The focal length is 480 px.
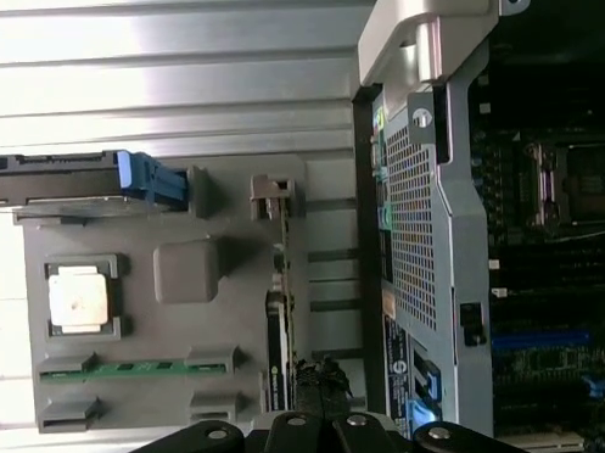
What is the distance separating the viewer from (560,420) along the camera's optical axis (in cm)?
37.0

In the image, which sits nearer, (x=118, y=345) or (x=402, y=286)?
(x=402, y=286)

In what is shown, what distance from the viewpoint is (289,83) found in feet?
1.243

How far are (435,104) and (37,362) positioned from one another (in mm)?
343

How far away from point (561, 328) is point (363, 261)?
163 mm

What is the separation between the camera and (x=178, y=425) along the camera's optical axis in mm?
370

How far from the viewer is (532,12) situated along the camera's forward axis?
0.828 feet

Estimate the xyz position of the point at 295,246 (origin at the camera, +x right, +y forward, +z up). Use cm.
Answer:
(-0.6, 37.7, -1.6)

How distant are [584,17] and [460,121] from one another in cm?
11.4

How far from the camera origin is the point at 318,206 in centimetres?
38.1

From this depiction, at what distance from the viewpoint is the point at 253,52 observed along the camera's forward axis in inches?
14.86

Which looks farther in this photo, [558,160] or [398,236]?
[558,160]

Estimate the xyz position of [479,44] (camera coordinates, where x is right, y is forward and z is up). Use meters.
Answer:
(0.079, 0.217, 0.081)

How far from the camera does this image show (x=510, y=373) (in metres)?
0.368

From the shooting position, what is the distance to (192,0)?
0.376 m

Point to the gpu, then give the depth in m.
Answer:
[281, 295], 0.304 m

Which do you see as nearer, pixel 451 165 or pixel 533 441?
pixel 451 165

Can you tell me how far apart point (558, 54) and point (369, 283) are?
21.8cm
